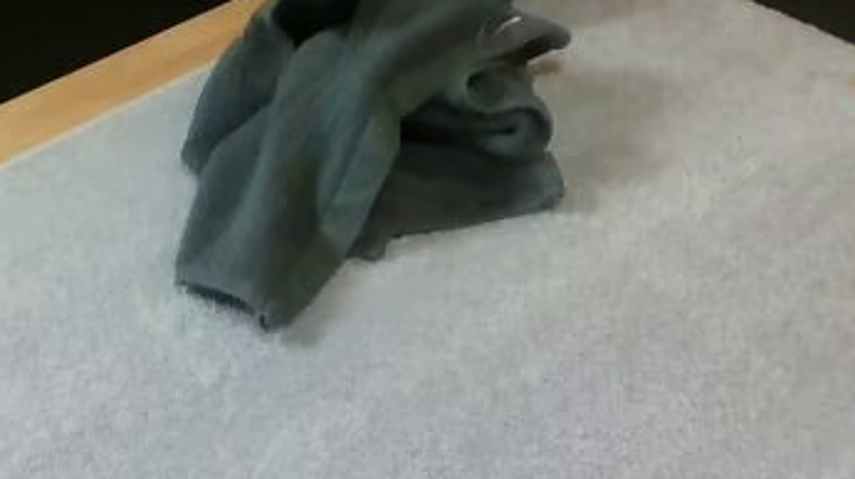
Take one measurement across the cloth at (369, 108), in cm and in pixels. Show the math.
Real span: about 19.0 cm
Edge pixels: (199, 184), (560, 24)
Span in pixels = sqrt((560 - 199)^2 + (184 - 24)^2) = 395 px
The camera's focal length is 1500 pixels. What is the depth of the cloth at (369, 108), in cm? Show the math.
Depth = focal length * real span / span in pixels = 1500 * 19.0 / 395 = 72.2 cm
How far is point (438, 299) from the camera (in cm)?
64.6
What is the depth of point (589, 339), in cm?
62.4
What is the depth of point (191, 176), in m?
0.720
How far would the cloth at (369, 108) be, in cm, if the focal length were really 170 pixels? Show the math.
Depth = focal length * real span / span in pixels = 170 * 19.0 / 395 = 8.2 cm
